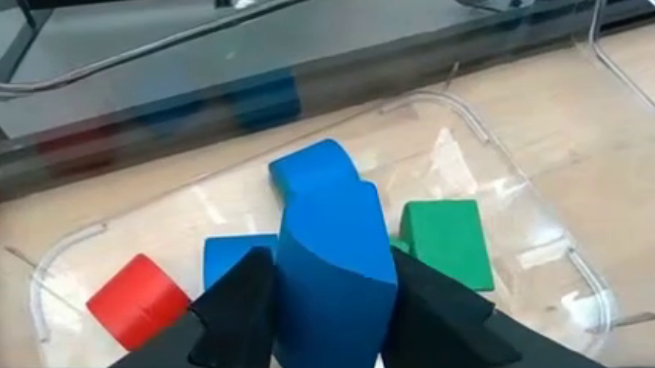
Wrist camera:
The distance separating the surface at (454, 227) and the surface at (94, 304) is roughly 14.8 cm.
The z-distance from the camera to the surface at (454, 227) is 21.2 cm.
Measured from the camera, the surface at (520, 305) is 22.5 cm away.
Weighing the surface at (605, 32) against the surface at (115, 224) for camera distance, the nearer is the surface at (115, 224).
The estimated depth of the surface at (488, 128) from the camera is 26.7 cm.
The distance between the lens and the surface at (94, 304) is 18.3 cm.
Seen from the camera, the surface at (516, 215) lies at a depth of 24.5 cm.
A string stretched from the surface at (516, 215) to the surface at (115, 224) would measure 18.8 cm.
